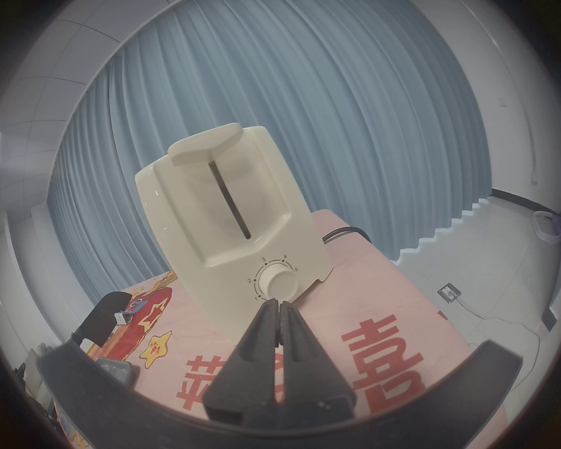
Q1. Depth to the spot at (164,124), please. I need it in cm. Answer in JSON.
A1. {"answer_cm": 60.3}

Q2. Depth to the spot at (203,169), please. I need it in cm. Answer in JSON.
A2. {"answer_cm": 10.2}

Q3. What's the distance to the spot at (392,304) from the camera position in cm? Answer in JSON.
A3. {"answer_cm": 9.0}

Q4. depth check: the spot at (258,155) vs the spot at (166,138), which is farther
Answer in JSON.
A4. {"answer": "spot at (166,138)"}

